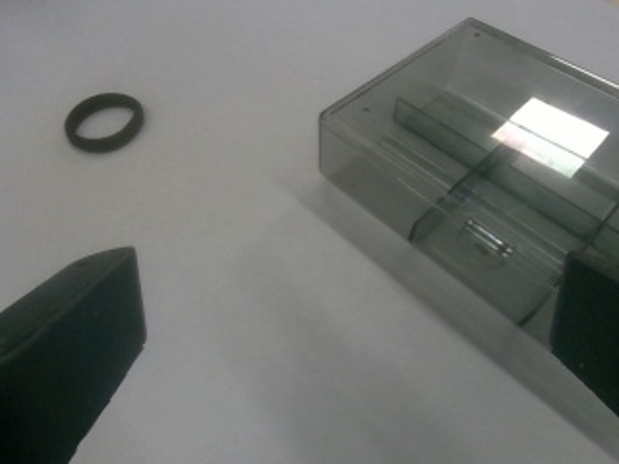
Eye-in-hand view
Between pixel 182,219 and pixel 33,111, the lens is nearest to pixel 182,219.
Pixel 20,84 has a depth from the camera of 0.28 meters.
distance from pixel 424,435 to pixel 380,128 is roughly 0.16 meters
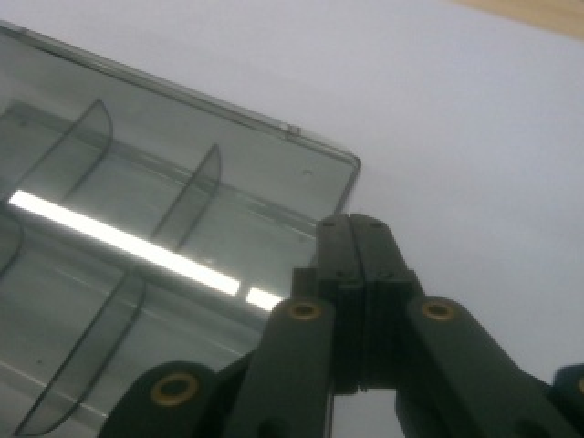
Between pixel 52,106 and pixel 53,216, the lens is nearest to pixel 53,216.
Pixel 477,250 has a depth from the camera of 0.18 meters.
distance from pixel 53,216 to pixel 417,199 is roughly 0.17 meters
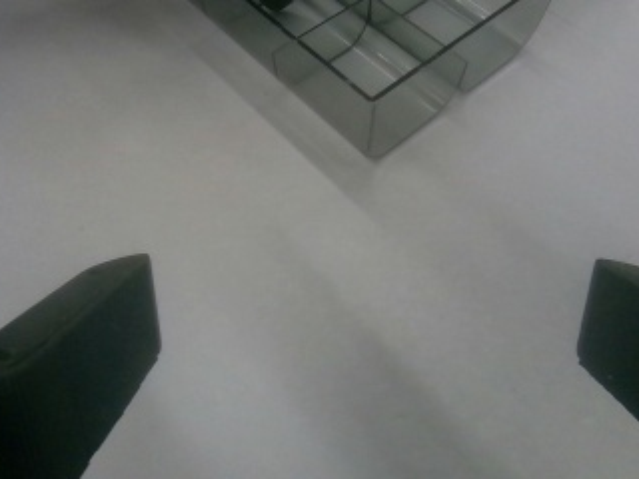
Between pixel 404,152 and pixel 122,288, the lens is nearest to pixel 122,288.
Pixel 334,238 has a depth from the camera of 0.18 meters.
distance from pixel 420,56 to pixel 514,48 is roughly 0.05 meters
